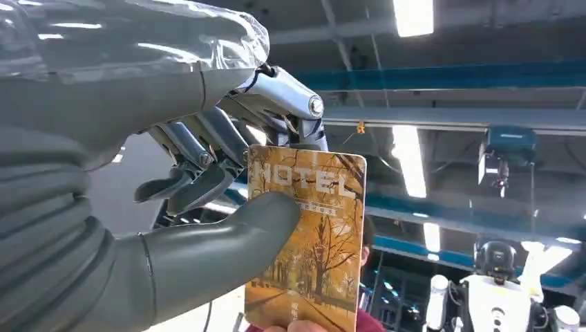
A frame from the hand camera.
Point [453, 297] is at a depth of 184 centimeters.
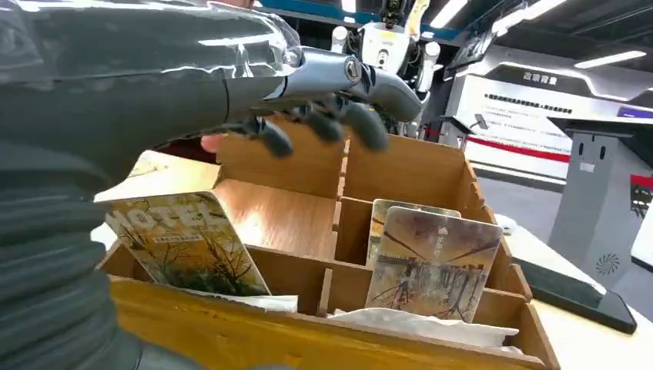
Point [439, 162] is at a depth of 25 centimeters.
